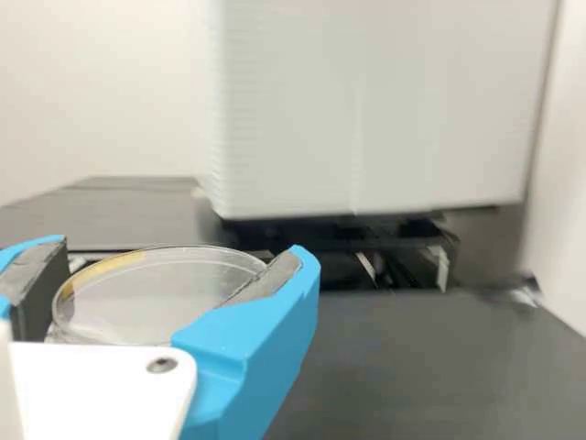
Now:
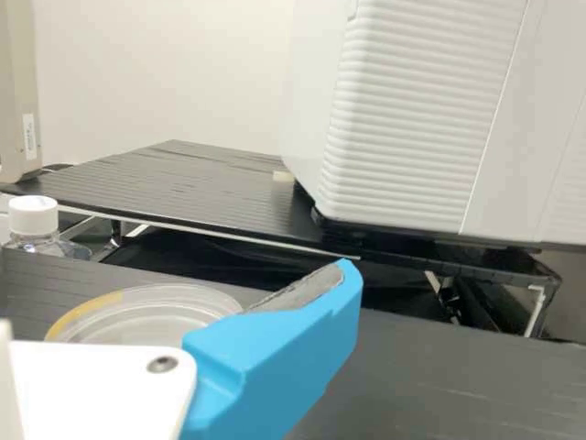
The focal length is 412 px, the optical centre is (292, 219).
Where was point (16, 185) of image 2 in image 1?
out of view
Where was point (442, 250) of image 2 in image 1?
[351, 234]
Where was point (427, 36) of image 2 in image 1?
[281, 32]
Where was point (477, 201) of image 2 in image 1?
[363, 180]
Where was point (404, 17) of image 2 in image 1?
[256, 17]
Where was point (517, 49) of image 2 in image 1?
[367, 34]
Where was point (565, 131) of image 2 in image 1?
[428, 103]
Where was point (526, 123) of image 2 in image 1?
[391, 101]
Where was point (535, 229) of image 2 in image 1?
[423, 198]
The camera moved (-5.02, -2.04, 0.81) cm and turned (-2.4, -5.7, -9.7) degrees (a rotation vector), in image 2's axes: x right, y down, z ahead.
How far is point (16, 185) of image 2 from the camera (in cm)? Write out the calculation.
Same point in image 1: out of view, so can't triangulate
Depth by eye ~ 43.6 cm
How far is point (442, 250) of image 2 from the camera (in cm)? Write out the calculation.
Same point in image 1: (351, 234)
Lens distortion: small
Without the rotation = (351, 234) rotated by (2.4, 5.7, 9.7) degrees = (391, 230)
Parallax in x = 391 - 442 = -51 px
Pixels from centre = 391 - 292 = 99 px
Depth = (focal length * move right - pixels from centre * move ahead) / parallax = (412 * (-5.02) - 99 * 0.81) / (-51) = (-2068.24 - 80.19) / (-51) = -2148.43 / (-51) = 42.1 cm
